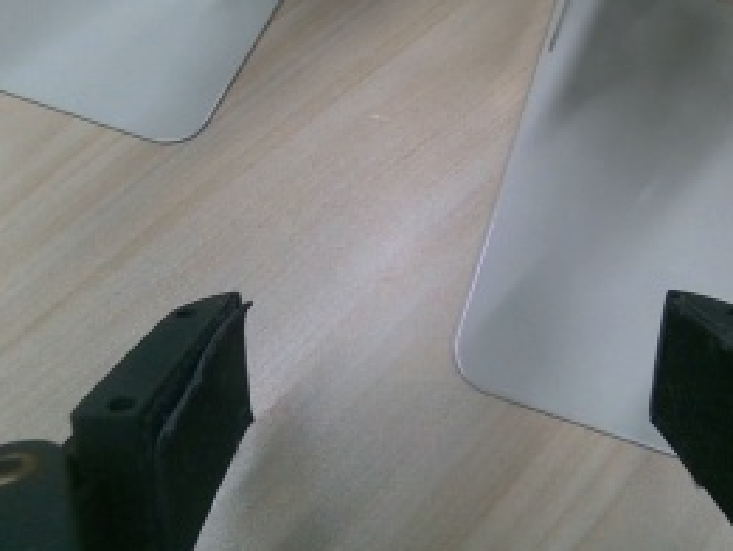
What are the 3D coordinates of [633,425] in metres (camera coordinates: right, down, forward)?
(0.057, 0.032, 0.127)

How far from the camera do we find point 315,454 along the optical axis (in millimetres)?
123

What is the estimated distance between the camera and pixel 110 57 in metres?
0.164

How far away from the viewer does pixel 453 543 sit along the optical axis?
11.6 cm

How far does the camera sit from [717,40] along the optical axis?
175mm

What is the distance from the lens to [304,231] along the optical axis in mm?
144

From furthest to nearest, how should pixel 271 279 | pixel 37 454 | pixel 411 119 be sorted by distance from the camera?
pixel 411 119, pixel 271 279, pixel 37 454

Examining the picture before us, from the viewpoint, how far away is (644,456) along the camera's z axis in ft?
0.408

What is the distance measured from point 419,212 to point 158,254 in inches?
2.41

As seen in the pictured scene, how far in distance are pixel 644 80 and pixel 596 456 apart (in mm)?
106

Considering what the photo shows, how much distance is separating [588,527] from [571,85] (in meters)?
0.113

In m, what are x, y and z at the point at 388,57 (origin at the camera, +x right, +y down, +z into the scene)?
(0.006, -0.059, 0.168)

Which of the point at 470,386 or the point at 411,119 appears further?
the point at 411,119

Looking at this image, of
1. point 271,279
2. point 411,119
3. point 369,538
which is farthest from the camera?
point 411,119

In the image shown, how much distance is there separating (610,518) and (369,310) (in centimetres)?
6.6

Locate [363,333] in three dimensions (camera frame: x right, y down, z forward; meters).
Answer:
(0.000, 0.013, 0.134)

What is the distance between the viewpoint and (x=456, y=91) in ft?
0.537

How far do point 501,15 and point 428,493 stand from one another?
13.4 centimetres

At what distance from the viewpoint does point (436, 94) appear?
0.535 ft

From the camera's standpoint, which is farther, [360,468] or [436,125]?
[436,125]

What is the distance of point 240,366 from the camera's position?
9.3 cm

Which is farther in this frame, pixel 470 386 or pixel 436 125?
pixel 436 125

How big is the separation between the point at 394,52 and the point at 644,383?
0.351 feet
